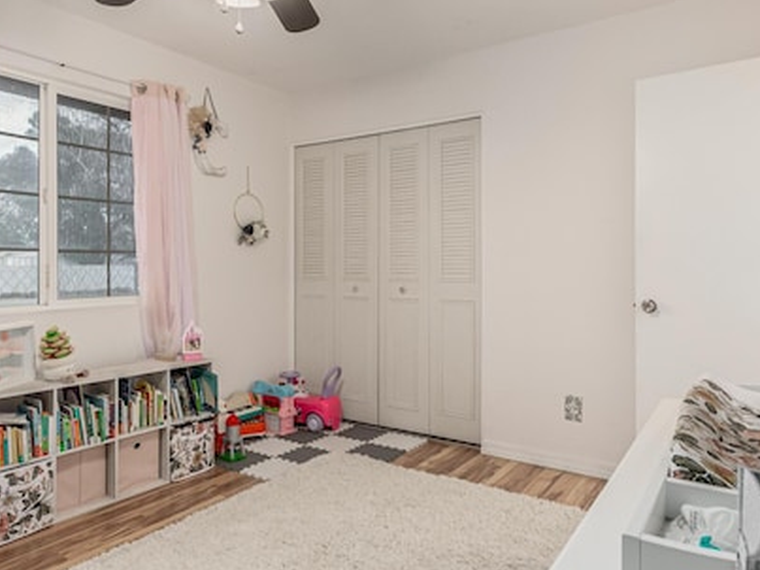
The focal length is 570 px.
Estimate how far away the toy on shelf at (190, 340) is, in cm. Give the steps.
Edges: (192, 324), (192, 360)
True size ~ 21.1 cm
Apparent size = 360 - 324 = 36 px
Depth = focal length * true size / apparent size = 570 * 21.1 / 36 = 334.1 cm
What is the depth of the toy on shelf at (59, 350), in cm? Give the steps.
Edges: (56, 325), (56, 380)
True size ~ 26.0 cm
Apparent size = 380 - 325 = 55 px
Depth = focal length * true size / apparent size = 570 * 26.0 / 55 = 269.5 cm
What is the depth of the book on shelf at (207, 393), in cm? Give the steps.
Edges: (207, 367), (210, 412)
True size ~ 25.8 cm
Apparent size = sqrt((210 - 207)**2 + (412 - 367)**2) = 45 px
Depth = focal length * true size / apparent size = 570 * 25.8 / 45 = 326.8 cm
